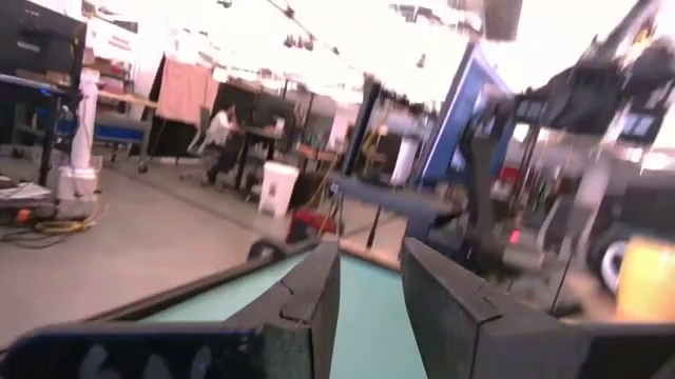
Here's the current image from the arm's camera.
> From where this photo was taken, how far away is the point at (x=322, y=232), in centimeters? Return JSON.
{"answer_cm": 333.0}
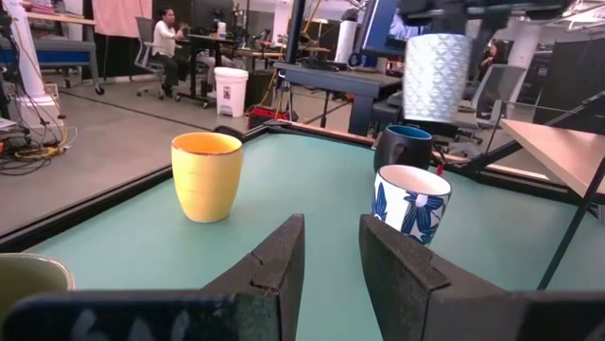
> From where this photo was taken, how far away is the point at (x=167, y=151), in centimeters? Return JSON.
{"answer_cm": 261.3}
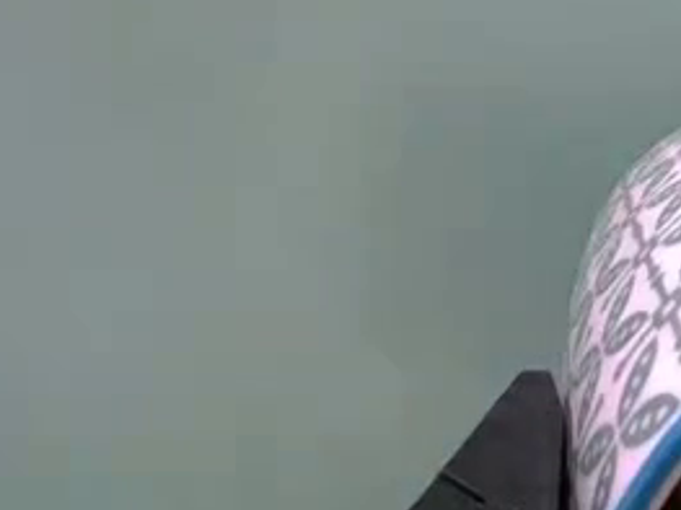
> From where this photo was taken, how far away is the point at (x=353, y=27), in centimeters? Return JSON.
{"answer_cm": 21.3}
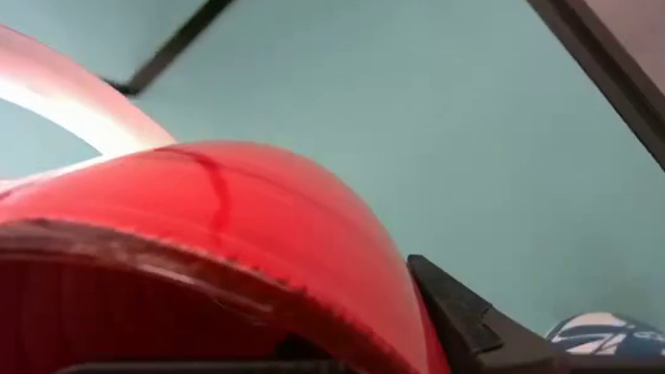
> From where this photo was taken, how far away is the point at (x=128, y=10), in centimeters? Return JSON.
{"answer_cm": 26.7}
